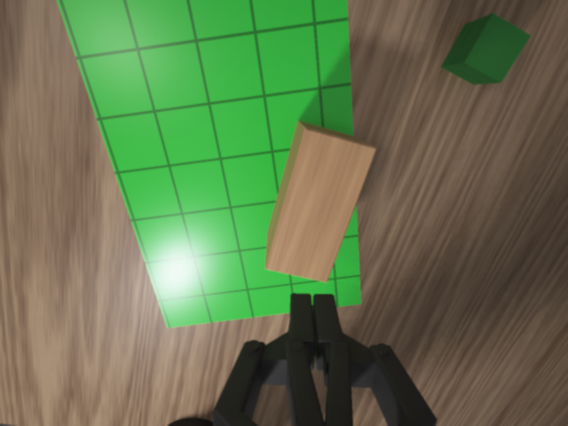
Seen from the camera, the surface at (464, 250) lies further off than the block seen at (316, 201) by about 9.6 centimetres.
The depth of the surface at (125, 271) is 30.1 centimetres.
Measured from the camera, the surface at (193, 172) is 26.7 centimetres away.
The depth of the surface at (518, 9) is 22.9 centimetres.
